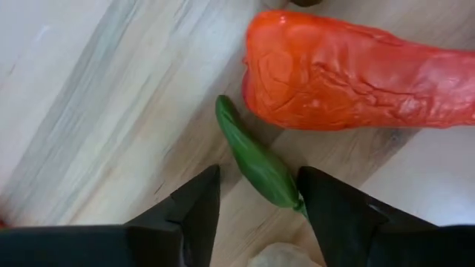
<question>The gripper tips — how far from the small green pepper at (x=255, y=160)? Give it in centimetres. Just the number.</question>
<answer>1.7</answer>
